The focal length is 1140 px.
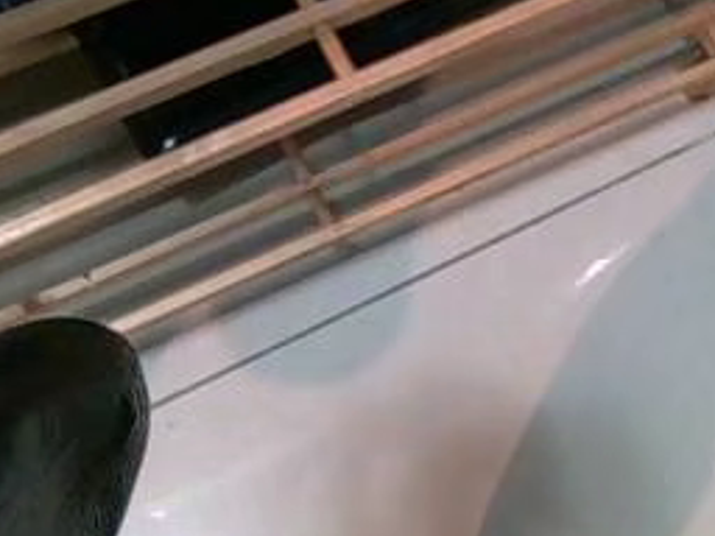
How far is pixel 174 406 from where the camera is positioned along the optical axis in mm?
681

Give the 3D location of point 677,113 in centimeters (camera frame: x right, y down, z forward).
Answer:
(20.7, -10.0, 72.7)

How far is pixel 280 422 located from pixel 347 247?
114 millimetres

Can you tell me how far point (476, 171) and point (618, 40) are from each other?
0.401 feet

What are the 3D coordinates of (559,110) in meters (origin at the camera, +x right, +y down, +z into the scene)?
(0.129, -0.101, 0.721)

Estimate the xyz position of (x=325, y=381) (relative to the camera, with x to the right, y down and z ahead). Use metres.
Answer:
(-0.019, 0.067, 0.686)

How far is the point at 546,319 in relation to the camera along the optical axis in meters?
0.698

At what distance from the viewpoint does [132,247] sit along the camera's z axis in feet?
2.260

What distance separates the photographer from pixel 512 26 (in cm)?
47.0

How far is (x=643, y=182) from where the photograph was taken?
0.717 metres

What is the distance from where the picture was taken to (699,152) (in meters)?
0.723

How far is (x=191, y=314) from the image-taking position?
0.690 metres

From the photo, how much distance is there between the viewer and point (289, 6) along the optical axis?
0.584 meters

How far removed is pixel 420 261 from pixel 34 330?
23.98 inches

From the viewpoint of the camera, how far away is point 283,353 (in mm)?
688

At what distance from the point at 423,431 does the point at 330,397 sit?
5.9cm
